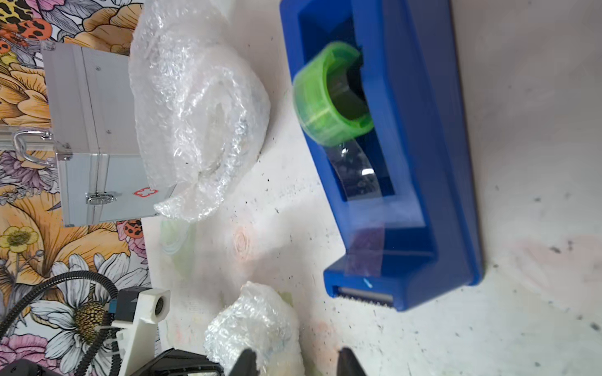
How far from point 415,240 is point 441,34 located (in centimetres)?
9.2

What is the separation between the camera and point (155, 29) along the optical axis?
0.23 metres

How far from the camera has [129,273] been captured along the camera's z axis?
0.78 metres

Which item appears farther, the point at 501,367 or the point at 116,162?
the point at 116,162

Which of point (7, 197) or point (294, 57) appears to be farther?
point (7, 197)

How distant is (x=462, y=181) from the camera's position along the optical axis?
0.13 metres

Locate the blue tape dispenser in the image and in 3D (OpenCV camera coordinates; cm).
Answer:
[412,157], at (4.5, -1.1, 11.3)

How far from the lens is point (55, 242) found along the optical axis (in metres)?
0.68

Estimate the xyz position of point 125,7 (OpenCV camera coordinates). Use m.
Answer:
(-0.271, -0.259, 0.434)

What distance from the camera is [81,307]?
69.0cm

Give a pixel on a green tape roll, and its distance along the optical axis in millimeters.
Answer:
[331, 93], 117 millimeters

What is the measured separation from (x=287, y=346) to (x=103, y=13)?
51.9 cm

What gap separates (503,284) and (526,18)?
4.49 inches

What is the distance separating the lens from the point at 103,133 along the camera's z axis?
361 millimetres

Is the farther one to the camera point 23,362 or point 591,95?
point 23,362

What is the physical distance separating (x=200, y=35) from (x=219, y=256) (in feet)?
0.89

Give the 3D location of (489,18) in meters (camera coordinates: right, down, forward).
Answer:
(0.089, -0.074, 0.135)

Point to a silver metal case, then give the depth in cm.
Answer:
(91, 135), 35.1 cm

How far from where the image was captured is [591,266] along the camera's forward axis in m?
0.12

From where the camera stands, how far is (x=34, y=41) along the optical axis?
1.479 ft
